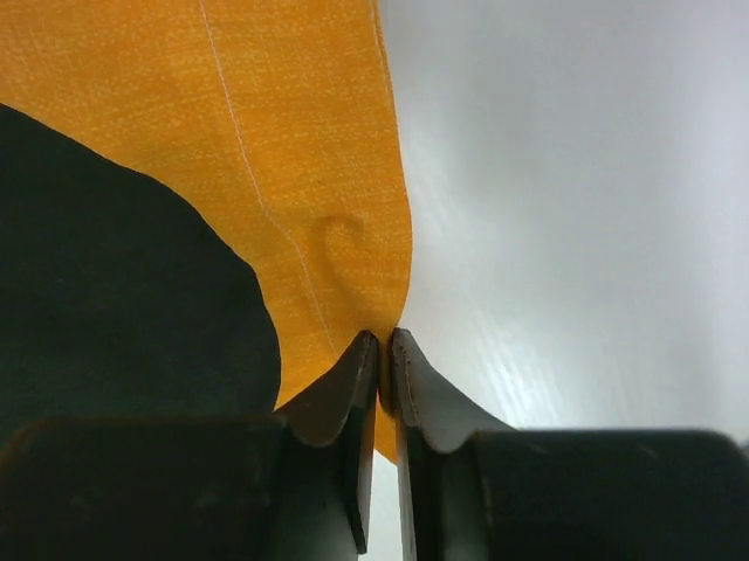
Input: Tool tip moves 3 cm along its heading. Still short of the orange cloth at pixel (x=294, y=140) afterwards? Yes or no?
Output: Yes
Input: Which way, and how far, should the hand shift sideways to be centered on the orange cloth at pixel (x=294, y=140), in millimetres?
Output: left 28
